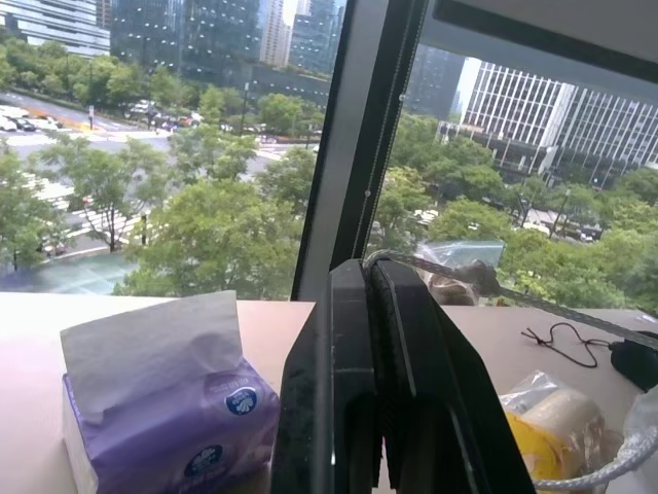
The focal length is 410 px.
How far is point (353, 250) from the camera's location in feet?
2.744

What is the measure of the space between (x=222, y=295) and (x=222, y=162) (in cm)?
64.9

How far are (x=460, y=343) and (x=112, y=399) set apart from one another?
0.792ft

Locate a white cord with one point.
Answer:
(586, 481)

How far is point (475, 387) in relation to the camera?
0.062 metres

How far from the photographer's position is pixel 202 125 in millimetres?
876

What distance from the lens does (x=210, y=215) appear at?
3.084ft

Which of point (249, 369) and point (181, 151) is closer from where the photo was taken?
point (249, 369)

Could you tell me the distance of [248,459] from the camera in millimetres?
279

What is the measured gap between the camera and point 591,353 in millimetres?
575

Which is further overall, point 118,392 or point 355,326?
point 118,392

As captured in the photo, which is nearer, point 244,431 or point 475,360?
point 475,360

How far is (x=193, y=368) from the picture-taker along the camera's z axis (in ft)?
0.904

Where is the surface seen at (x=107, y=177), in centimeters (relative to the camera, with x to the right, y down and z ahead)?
(-47.3, -15.1, 85.9)

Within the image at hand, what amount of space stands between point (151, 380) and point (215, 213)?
719 mm

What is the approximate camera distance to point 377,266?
0.093m

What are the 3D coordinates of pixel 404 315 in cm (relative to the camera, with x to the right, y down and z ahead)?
(1.3, 1.2, 7.0)

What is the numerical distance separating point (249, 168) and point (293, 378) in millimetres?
903
